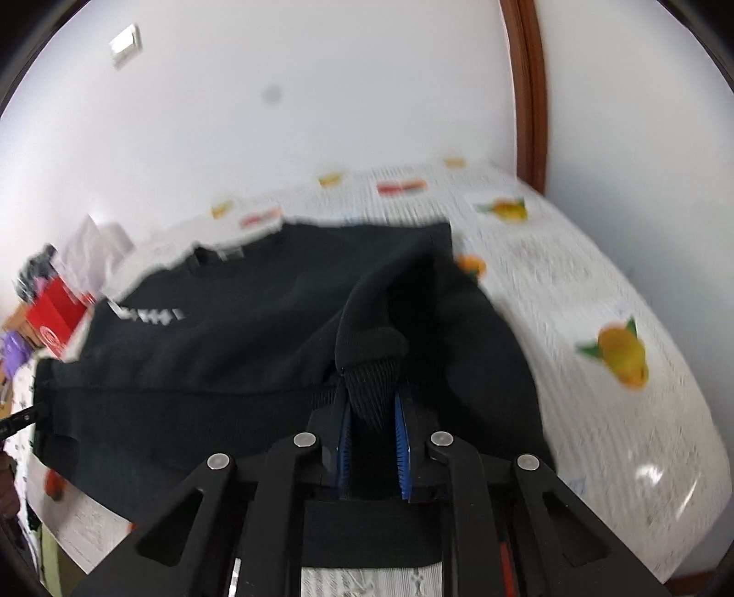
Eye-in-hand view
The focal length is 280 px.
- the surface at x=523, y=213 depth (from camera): 328 mm
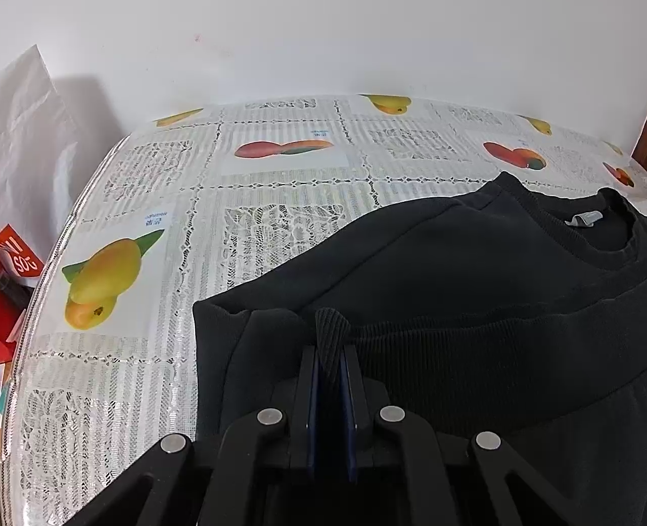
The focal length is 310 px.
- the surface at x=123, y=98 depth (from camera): 284 mm
